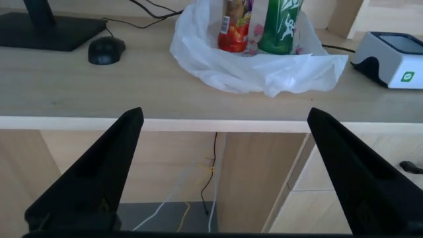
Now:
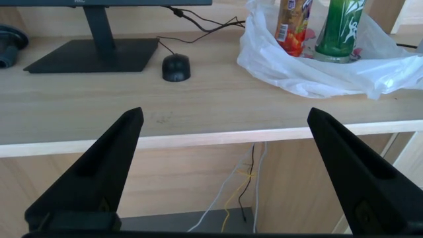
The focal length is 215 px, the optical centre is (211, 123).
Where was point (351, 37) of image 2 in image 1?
[289, 35]
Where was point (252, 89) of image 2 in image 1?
[172, 78]
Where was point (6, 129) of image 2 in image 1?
out of view
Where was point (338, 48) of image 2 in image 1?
[275, 45]
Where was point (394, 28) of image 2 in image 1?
[351, 33]
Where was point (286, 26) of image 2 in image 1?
[228, 18]
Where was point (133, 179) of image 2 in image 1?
hidden
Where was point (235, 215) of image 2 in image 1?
[195, 208]
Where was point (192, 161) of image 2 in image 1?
[152, 151]
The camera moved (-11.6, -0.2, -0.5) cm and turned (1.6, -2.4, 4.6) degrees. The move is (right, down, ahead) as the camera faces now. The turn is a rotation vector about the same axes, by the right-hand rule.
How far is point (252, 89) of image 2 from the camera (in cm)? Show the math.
Same point in image 1: (172, 78)
Lens distortion: small
With the camera's turn undone = (172, 78) rotated by (-1.6, 2.4, -4.6) degrees = (178, 87)
Shift in x = 178 - 252 = -74 px
Pixels from centre = 178 - 211 = -33 px
Depth = (focal length * move right - pixels from centre * move ahead) / shift = (215 * (-11.6) - (-33) * (-0.5)) / (-74) = (-2494 - 16.5) / (-74) = -2510.5 / (-74) = 33.9 cm
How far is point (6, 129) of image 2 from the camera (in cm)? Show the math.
Same point in image 1: out of view, so can't triangulate
Depth ≈ 25.3 cm
